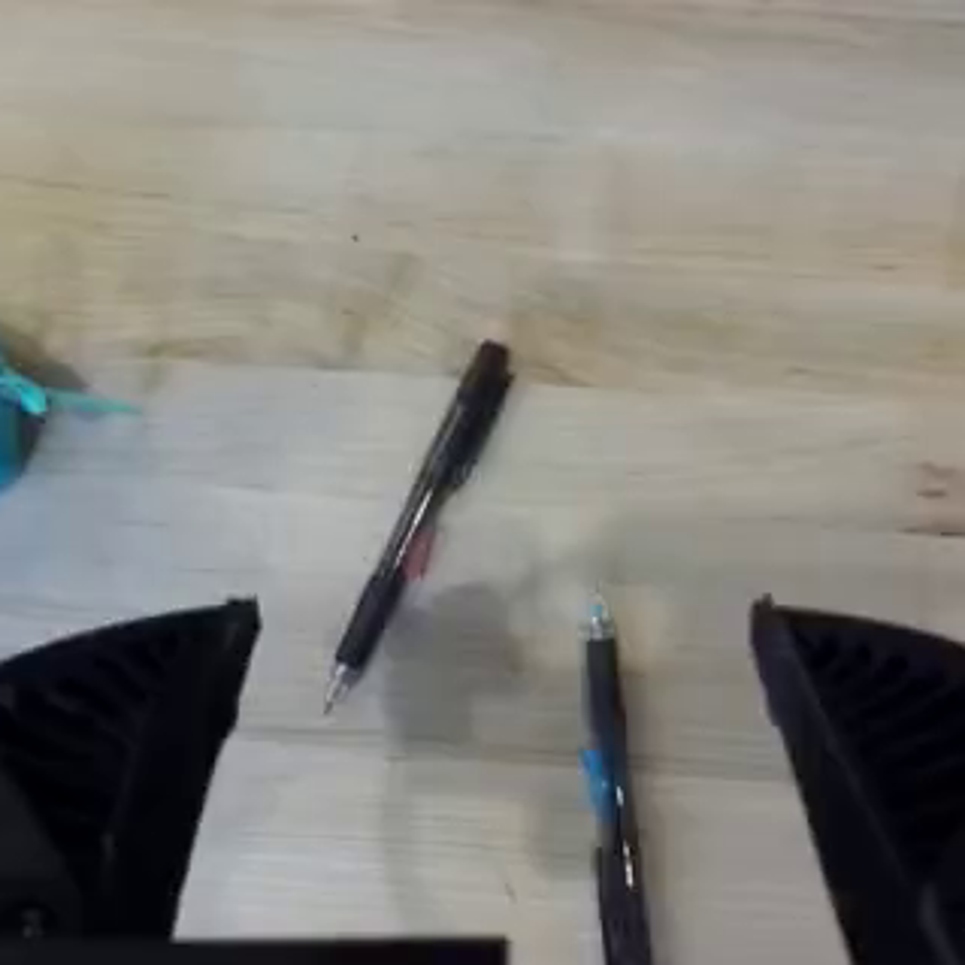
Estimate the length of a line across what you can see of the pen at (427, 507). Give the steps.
Real size ≈ 14.5 cm
Endpoints: (331, 710), (504, 347)
Size in pixels = √((504 − 331)² + (710 − 347)²) = 402 px
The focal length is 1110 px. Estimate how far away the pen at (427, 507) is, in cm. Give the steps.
Distance = focal length × real size / size in pixels = 1110 × 14.5 / 402 = 40.0 cm
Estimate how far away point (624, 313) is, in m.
0.407
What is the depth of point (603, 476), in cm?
40.2
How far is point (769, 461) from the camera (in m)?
0.401
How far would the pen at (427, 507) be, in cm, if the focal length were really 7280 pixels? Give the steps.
Distance = focal length × real size / size in pixels = 7280 × 14.5 / 402 = 262.6 cm
